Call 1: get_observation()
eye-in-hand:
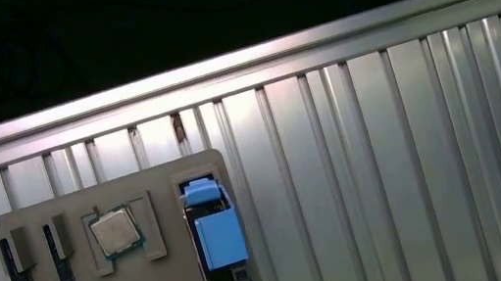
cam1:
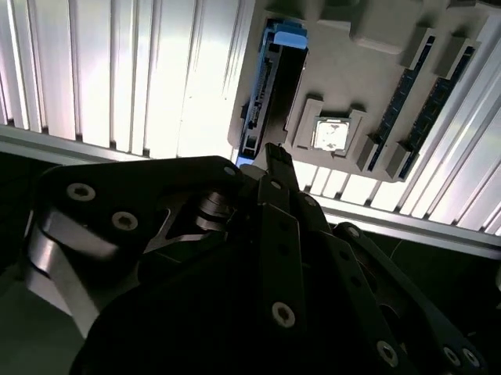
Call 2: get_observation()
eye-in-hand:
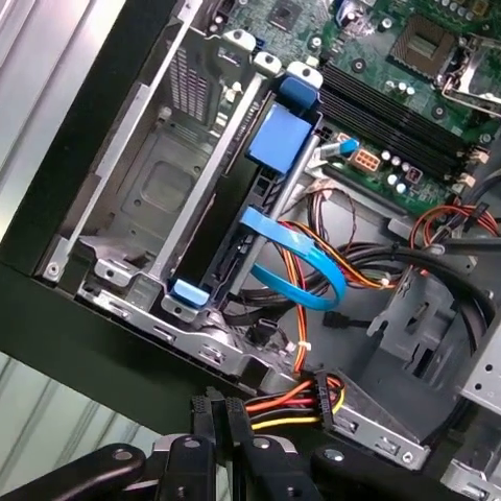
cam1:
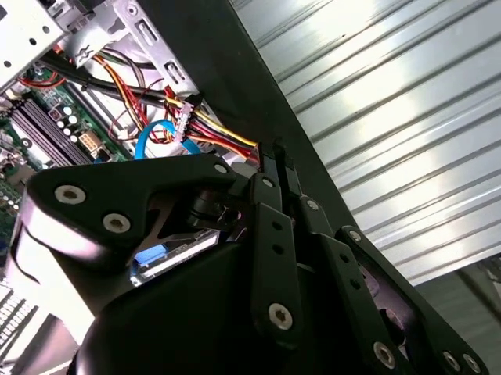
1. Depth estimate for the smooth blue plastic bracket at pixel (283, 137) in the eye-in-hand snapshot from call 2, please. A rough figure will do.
Approximately 190 mm.
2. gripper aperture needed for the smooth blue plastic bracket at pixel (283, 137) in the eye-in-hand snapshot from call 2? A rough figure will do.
21 mm or so.
